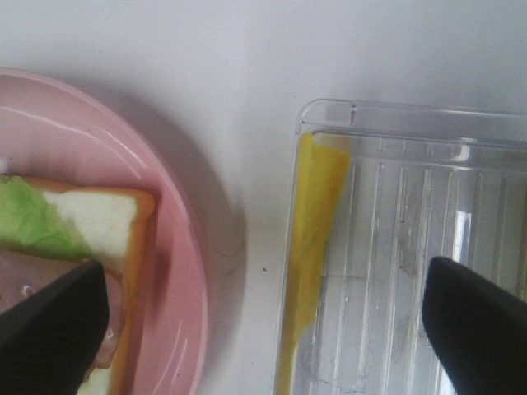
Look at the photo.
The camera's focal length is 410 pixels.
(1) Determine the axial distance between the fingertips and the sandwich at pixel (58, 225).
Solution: 0.070 m forward.
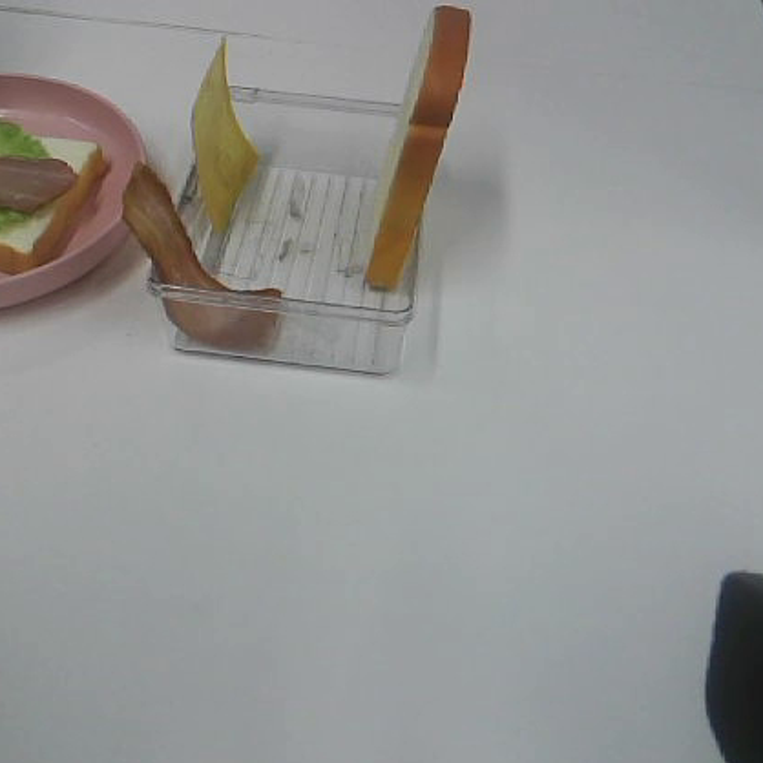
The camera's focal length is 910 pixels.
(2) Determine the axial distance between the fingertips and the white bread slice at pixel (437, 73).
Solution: 0.343 m forward.
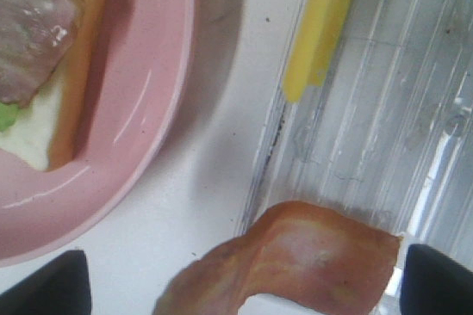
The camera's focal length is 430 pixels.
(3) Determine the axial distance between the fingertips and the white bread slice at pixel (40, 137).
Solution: 0.054 m forward.
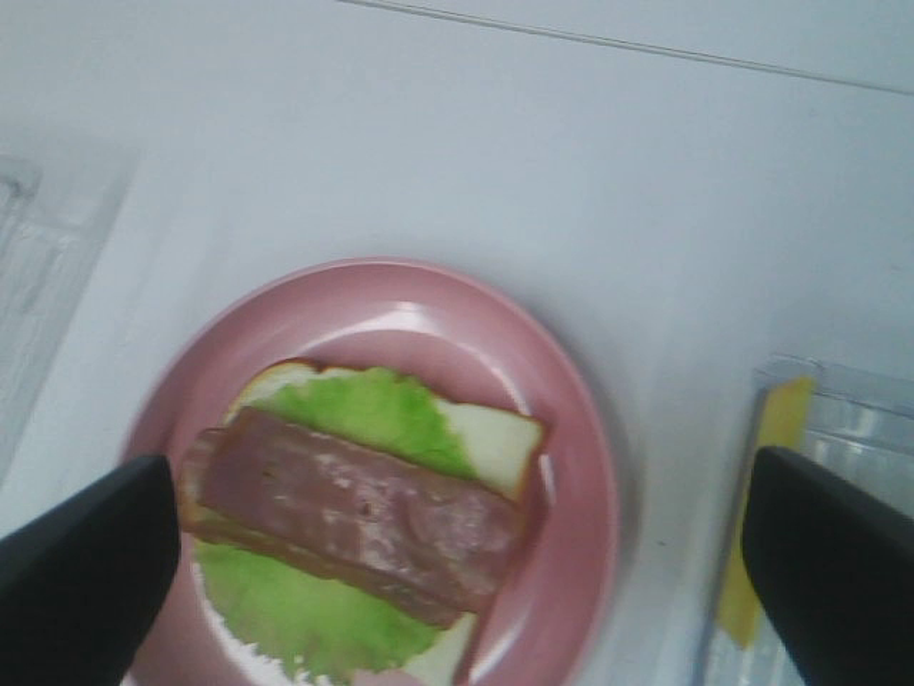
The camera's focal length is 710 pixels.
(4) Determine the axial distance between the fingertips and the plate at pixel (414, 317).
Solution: 0.197 m forward.
